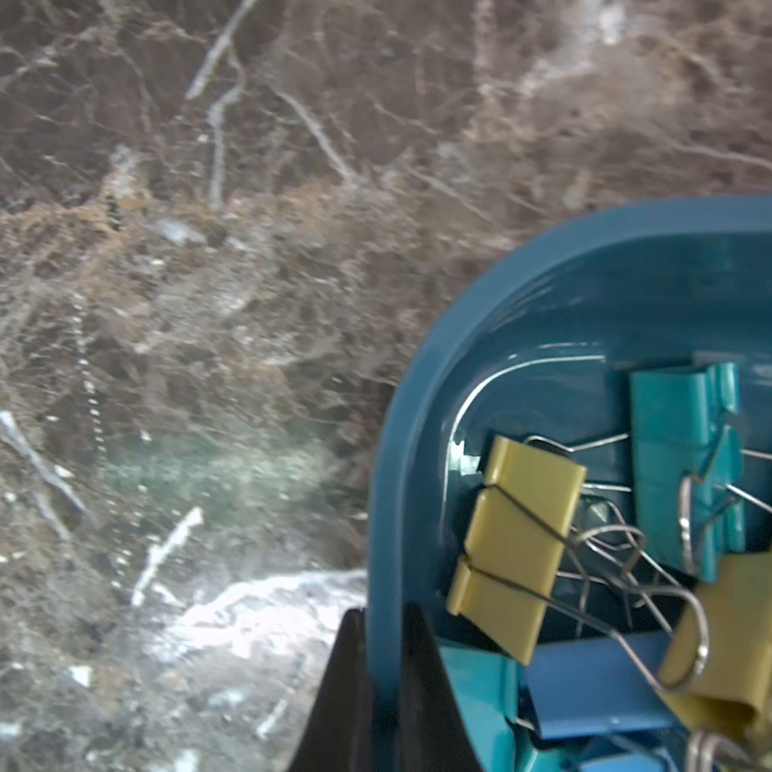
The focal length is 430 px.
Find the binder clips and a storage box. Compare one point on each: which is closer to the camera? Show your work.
Binder clips: at (516, 547), depth: about 11.0 cm
Storage box: at (389, 468), depth: about 7.0 cm
Depths: 7.0 < 11.0
Closer: storage box
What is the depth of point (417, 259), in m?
0.14
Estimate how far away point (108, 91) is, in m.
0.14
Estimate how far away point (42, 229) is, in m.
0.14
